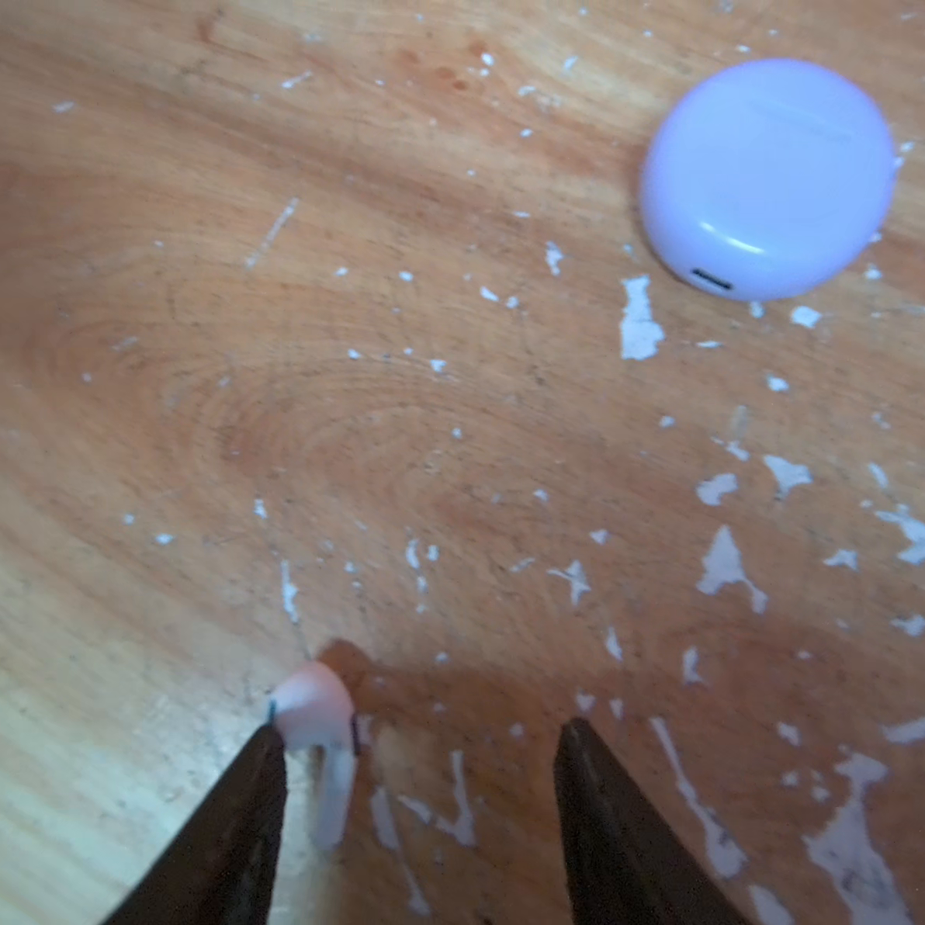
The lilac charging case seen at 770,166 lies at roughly 0.11m from the camera.
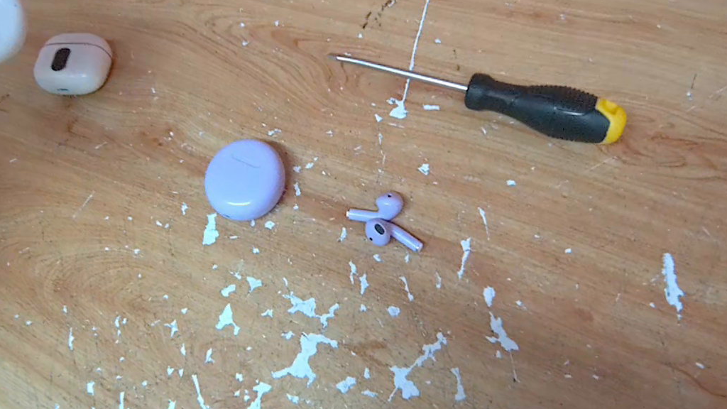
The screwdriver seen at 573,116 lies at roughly 0.27m from the camera.
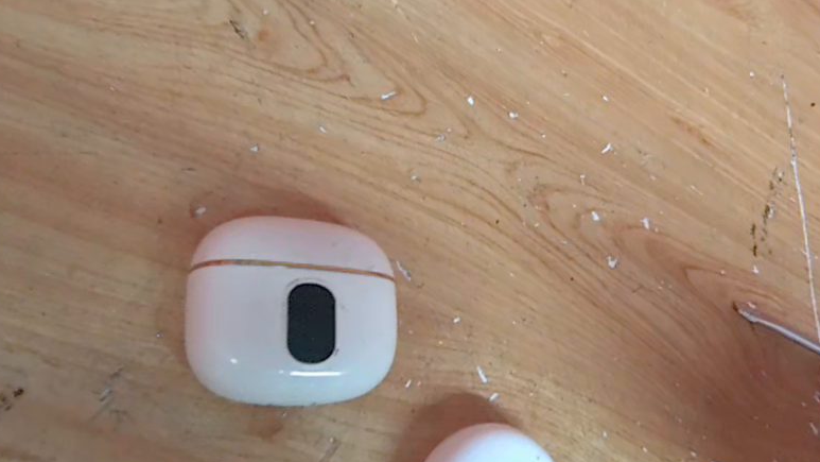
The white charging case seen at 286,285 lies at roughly 0.18m from the camera.
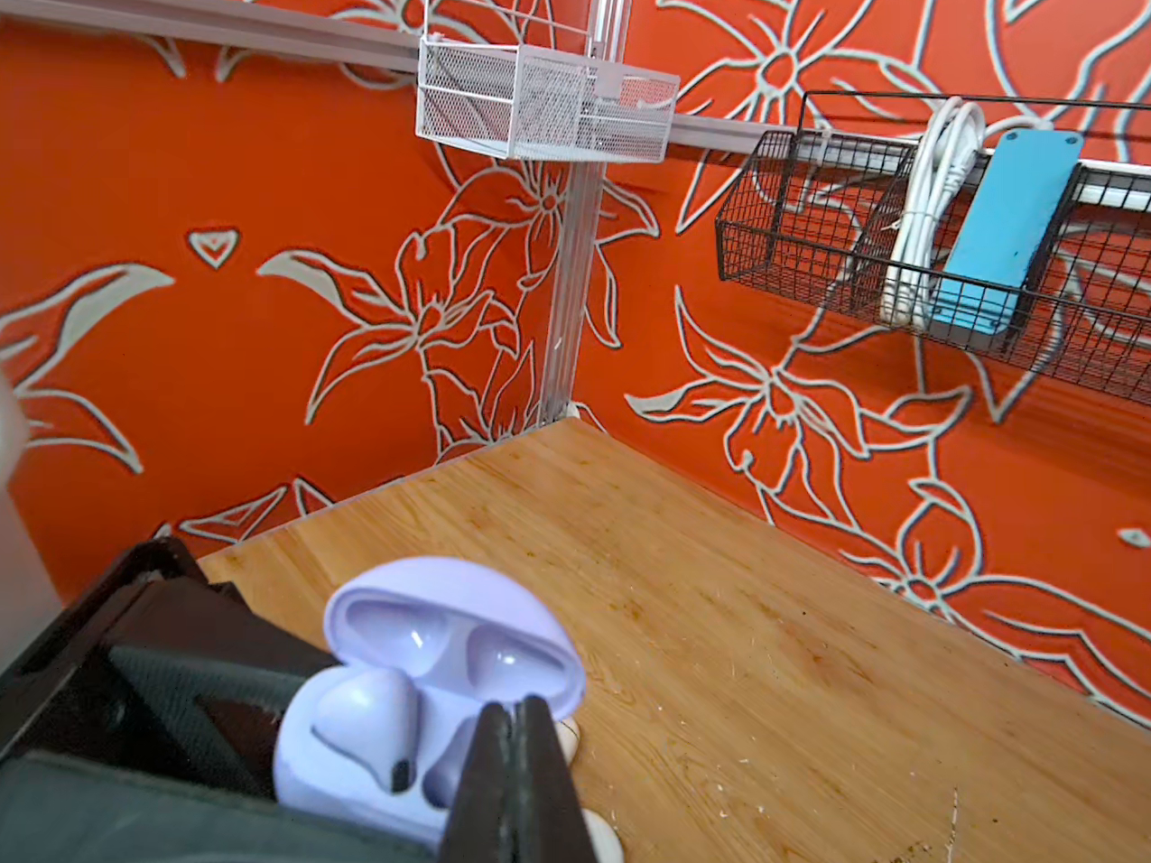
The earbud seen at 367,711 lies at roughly 0.10m from the camera.
